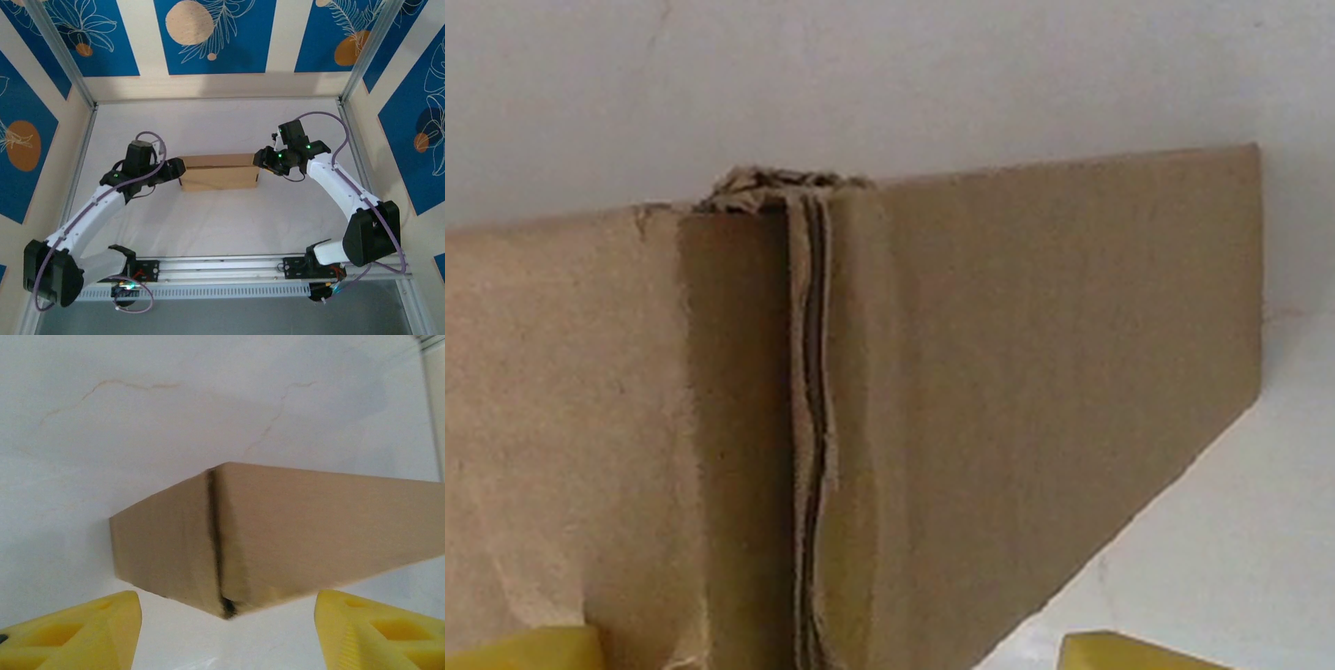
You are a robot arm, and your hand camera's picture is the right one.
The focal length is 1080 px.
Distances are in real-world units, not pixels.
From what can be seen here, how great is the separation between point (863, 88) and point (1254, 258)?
0.10 metres

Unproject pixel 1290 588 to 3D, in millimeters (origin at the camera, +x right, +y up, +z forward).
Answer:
(80, -51, 222)

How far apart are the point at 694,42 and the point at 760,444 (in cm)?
21.2

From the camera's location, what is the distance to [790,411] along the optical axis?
83 mm

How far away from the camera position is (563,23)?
0.29 metres

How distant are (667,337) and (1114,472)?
0.267ft

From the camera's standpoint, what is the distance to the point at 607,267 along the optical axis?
7.8 centimetres

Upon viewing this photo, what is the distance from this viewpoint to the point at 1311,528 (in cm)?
21.8

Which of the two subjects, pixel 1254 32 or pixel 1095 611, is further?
pixel 1095 611

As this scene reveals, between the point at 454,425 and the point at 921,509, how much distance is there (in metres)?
0.04

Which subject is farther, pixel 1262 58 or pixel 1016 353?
pixel 1262 58

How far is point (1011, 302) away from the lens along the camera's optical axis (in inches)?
4.31

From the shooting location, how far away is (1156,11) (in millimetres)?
213

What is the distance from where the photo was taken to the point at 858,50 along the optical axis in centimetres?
24.8

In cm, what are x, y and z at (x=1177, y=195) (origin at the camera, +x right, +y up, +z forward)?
(4.3, 2.1, 16.2)

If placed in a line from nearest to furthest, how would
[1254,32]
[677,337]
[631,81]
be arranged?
[677,337], [1254,32], [631,81]

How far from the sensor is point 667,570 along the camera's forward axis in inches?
3.17

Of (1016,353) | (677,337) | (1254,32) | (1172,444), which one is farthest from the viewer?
(1254,32)

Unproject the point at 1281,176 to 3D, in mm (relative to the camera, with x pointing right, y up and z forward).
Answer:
(74, 30, 208)

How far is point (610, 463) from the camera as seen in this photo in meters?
0.08

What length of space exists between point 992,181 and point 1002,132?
13.3 centimetres

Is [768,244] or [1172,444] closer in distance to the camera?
[768,244]

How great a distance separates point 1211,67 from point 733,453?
162mm
